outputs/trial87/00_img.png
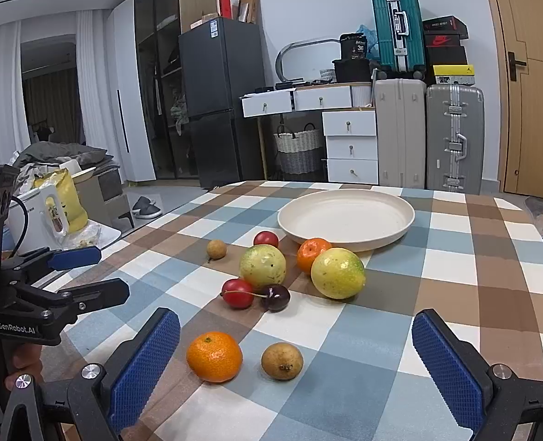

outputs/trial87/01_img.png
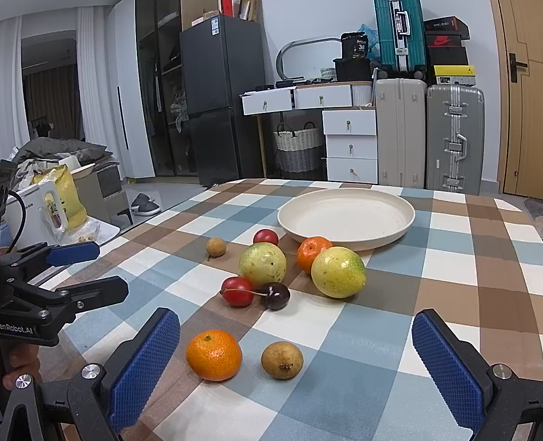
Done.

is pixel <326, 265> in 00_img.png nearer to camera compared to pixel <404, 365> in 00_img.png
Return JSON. {"value": false}
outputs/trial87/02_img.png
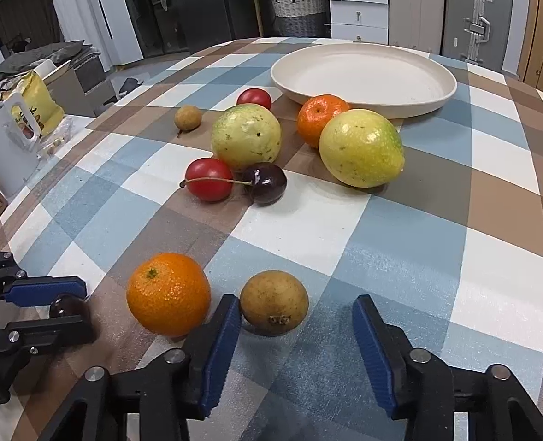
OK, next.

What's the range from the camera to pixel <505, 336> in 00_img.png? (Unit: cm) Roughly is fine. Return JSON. {"value_cm": 16}
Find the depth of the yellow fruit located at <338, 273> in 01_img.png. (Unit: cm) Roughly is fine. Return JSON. {"value_cm": 24}
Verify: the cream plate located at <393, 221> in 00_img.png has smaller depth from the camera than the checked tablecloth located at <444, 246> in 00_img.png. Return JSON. {"value": false}
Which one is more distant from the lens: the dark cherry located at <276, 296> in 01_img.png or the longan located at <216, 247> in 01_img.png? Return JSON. {"value": "longan"}
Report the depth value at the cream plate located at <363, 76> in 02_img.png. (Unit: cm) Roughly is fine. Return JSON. {"value_cm": 29}
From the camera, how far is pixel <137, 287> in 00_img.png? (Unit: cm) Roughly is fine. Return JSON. {"value_cm": 33}
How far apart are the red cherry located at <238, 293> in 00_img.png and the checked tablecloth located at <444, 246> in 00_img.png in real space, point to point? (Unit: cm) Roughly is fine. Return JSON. {"value_cm": 26}
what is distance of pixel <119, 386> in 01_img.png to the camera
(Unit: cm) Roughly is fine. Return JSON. {"value_cm": 6}
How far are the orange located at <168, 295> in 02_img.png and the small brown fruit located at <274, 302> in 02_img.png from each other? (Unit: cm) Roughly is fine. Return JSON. {"value_cm": 5}
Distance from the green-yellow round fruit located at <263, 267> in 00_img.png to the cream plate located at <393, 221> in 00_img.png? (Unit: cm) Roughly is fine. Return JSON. {"value_cm": 23}
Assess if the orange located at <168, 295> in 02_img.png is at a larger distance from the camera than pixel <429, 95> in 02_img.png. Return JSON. {"value": false}
